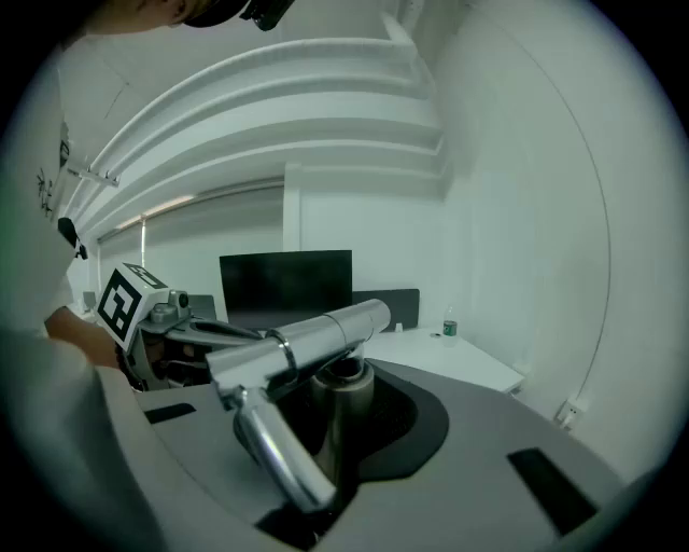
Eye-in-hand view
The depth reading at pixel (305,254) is 26 inches.
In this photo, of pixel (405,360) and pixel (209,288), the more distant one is pixel (209,288).
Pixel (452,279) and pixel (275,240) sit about 47 inches from each other.
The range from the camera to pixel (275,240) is 41 inches.
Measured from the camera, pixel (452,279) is 36 inches away.
